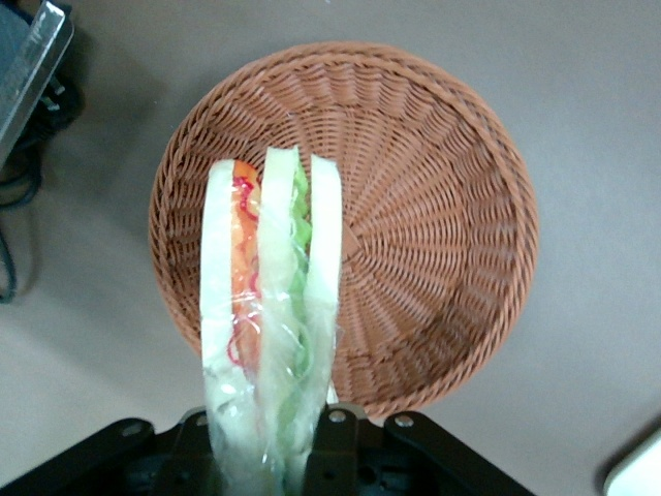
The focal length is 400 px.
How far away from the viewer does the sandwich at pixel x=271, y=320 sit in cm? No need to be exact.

13cm

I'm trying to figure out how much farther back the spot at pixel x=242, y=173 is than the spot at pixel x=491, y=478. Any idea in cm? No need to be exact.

5cm

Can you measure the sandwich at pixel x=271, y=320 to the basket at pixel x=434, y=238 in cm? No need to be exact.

23cm

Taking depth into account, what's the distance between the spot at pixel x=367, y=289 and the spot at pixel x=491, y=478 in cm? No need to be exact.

26cm

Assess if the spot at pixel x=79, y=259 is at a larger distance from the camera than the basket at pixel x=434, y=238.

yes

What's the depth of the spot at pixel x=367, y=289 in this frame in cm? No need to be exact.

35cm

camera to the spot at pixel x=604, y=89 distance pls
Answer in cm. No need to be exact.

31cm

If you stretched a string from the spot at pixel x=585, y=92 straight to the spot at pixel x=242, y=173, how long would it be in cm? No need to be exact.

30cm

